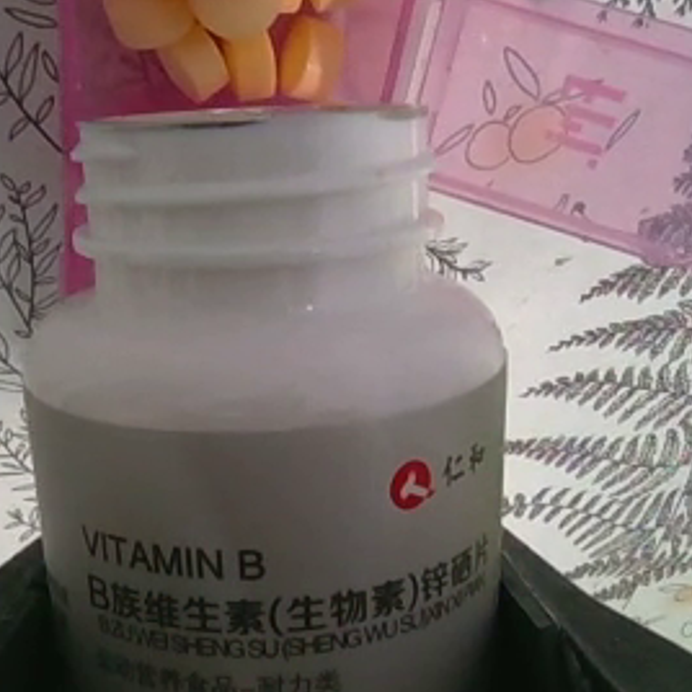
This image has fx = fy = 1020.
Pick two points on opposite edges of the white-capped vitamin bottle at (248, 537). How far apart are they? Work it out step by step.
Physical size: about 4.6 cm
Opposite edges: (45, 537), (499, 537)
Size in pixels = 499 - 45 = 454 px
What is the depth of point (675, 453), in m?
0.228
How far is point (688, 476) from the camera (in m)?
0.236
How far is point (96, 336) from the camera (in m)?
0.093
